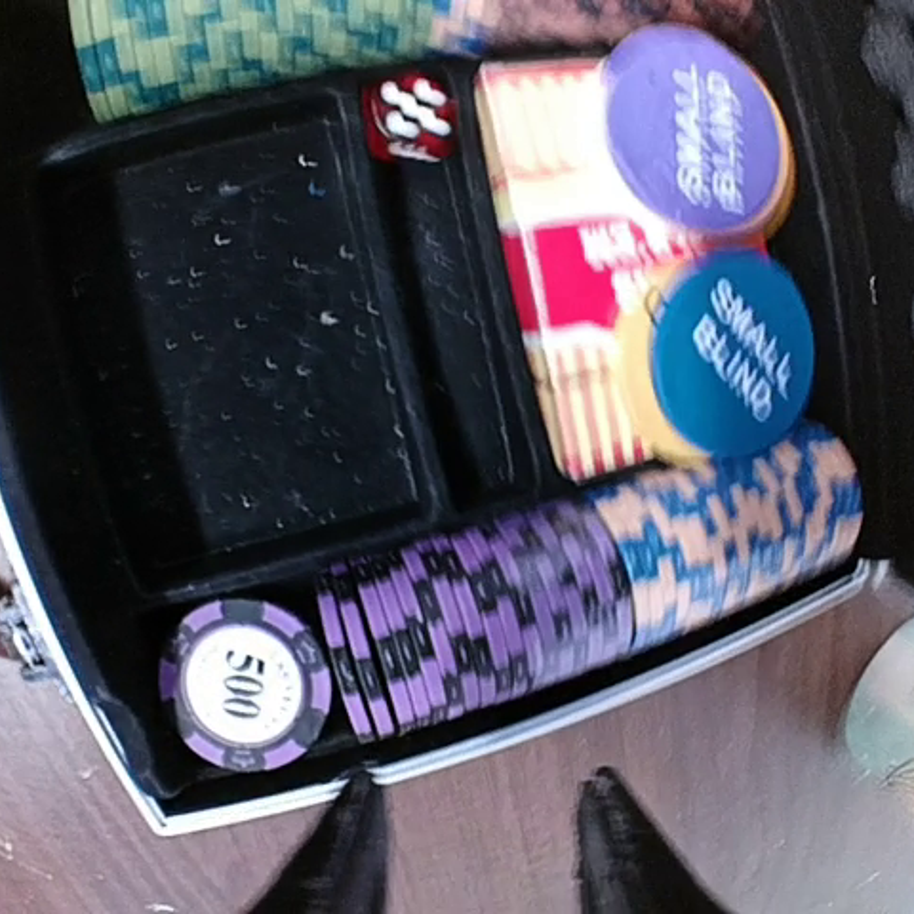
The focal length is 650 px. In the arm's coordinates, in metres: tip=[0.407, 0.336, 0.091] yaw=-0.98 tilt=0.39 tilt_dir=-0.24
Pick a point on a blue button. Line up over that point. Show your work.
Blue button: at (735, 334)
Going straight down, the gripper lands at: (436, 707)
Error right in the picture: about 0.072 m
Error up in the picture: about 0.072 m
Picture right, in the arm's axes = (cos(yaw), sin(yaw)) = (cos(-0.98), sin(-0.98)) = (0.557, -0.830)
Picture up, in the arm's axes = (-sin(yaw), cos(yaw)) = (0.830, 0.557)
Move = error right * picture right + error up * picture up = 0.072 * (0.557, -0.830) + 0.072 * (0.830, 0.557) = (0.100, -0.020) m
Goal = tip + move = (0.407, 0.336) + (0.100, -0.020) = (0.507, 0.316) m
Distance to move = sqrt(0.100^2 + (-0.020)^2) = 0.102 m
Already lined up (within 0.02 m)? 0.102 >= 0.02, so no
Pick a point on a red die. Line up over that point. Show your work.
Red die: at (410, 109)
Going straight down, the gripper lands at: (436, 707)
Error right in the picture: about 0.002 m
Error up in the picture: about 0.120 m
Picture right, in the arm's axes = (cos(yaw), sin(yaw)) = (cos(-0.98), sin(-0.98)) = (0.557, -0.830)
Picture up, in the arm's axes = (-sin(yaw), cos(yaw)) = (0.830, 0.557)
Move = error right * picture right + error up * picture up = 0.002 * (0.557, -0.830) + 0.120 * (0.830, 0.557) = (0.101, 0.065) m
Goal = tip + move = (0.407, 0.336) + (0.101, 0.065) = (0.508, 0.401) m
Distance to move = sqrt(0.101^2 + 0.065^2) = 0.120 m
Already lined up (within 0.02 m)? 0.120 >= 0.02, so no
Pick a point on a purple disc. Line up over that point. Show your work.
Purple disc: at (697, 138)
Going straight down, the gripper lands at: (436, 707)
Error right in the picture: about 0.060 m
Error up in the picture: about 0.115 m
Picture right, in the arm's axes = (cos(yaw), sin(yaw)) = (cos(-0.98), sin(-0.98)) = (0.557, -0.830)
Picture up, in the arm's axes = (-sin(yaw), cos(yaw)) = (0.830, 0.557)
Move = error right * picture right + error up * picture up = 0.060 * (0.557, -0.830) + 0.115 * (0.830, 0.557) = (0.129, 0.014) m
Goal = tip + move = (0.407, 0.336) + (0.129, 0.014) = (0.536, 0.350) m
Distance to move = sqrt(0.129^2 + 0.014^2) = 0.130 m
Already lined up (within 0.02 m)? 0.130 >= 0.02, so no
